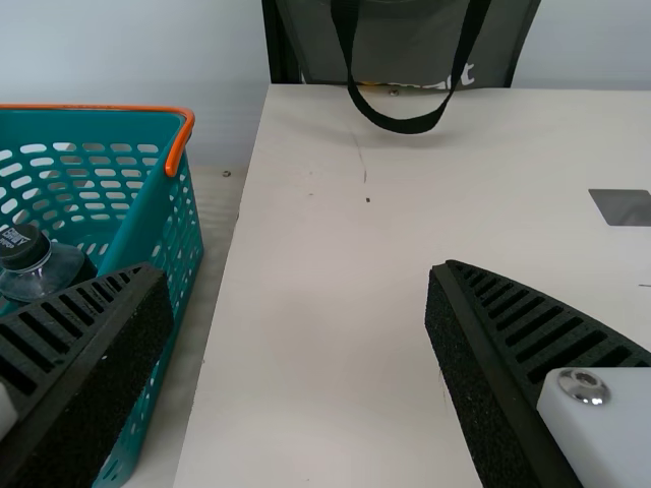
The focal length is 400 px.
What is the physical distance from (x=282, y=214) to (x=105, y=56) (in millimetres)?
552

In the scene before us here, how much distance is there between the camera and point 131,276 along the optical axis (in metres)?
0.109

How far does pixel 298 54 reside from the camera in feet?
1.606

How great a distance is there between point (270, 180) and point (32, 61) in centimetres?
60.6

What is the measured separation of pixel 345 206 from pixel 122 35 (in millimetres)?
555

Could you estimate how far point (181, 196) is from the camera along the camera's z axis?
0.411 metres

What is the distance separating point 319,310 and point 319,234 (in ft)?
0.264

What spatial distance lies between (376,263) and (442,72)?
0.270m

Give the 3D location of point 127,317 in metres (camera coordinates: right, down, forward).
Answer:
(-0.046, 0.019, 0.092)

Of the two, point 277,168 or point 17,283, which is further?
point 277,168

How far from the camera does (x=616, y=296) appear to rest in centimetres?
32.9

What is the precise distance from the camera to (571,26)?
2.149 feet

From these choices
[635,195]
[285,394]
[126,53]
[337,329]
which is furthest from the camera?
[126,53]

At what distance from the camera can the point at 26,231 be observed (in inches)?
13.49

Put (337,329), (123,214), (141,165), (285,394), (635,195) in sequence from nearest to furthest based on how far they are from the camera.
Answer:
1. (285,394)
2. (337,329)
3. (635,195)
4. (141,165)
5. (123,214)

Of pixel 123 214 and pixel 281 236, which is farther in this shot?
pixel 123 214

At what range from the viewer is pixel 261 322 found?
315mm

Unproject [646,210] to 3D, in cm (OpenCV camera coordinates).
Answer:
(32.0, -2.7, 39.2)

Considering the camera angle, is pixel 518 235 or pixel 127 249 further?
pixel 518 235

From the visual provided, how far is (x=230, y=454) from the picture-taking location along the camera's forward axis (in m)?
0.255

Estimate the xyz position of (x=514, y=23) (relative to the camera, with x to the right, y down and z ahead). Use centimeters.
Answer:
(21.1, -24.0, 44.0)

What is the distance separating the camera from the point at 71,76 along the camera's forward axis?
0.726 m

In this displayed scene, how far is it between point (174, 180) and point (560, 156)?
1.375 ft
